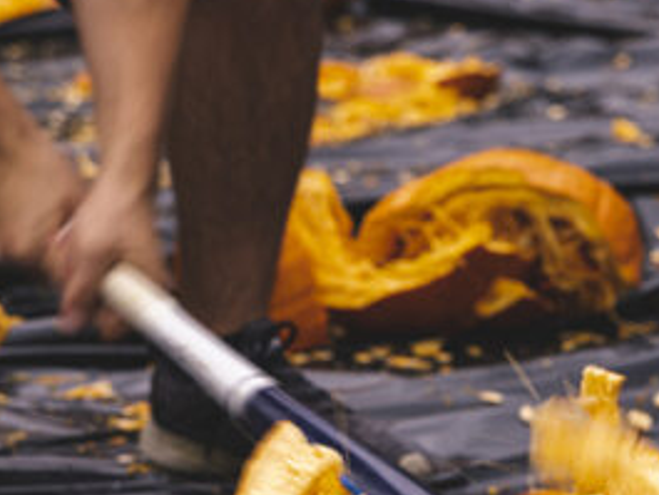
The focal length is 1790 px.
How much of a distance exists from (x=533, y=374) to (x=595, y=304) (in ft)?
0.91

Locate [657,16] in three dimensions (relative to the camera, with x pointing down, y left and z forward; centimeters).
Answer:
(-72, -101, 549)

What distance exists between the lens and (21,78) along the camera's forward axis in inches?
211

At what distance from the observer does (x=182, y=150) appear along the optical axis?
2424 mm

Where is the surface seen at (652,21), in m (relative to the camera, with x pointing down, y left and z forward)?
(-0.69, -0.98, 5.39)

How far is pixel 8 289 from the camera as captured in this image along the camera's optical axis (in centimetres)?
332

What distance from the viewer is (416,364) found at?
2.85 m

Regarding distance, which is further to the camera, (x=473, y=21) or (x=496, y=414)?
(x=473, y=21)

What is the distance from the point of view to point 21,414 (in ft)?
8.85

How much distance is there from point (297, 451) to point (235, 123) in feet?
2.90

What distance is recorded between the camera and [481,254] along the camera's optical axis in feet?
9.40

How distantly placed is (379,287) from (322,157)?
1147 mm

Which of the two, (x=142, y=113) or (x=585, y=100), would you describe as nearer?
(x=142, y=113)

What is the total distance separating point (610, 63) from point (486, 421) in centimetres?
273

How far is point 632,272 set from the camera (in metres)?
3.03

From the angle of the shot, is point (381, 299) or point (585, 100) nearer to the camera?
point (381, 299)

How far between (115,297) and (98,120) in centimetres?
24

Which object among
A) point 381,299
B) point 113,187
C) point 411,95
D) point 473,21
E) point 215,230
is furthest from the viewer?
point 473,21

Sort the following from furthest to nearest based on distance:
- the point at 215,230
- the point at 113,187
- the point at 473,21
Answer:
1. the point at 473,21
2. the point at 215,230
3. the point at 113,187

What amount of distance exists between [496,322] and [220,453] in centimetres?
74

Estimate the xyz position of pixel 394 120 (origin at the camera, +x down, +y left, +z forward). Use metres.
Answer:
(-0.31, -0.16, 4.42)

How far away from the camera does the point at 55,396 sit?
110 inches

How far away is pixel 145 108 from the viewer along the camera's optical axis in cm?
192
